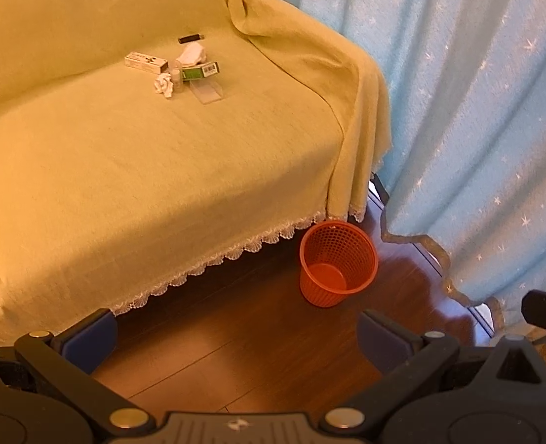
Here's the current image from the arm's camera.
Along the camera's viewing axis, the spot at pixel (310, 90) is 91.5 cm out.
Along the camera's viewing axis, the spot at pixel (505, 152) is 61.7 cm out.
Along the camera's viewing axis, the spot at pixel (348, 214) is 111.0 cm out.
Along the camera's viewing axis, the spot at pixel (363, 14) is 73.9 cm out.
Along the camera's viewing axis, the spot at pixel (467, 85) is 57.6 cm out.
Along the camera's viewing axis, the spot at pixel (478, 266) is 76.6 cm out.
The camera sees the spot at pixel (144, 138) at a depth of 76.2 cm.
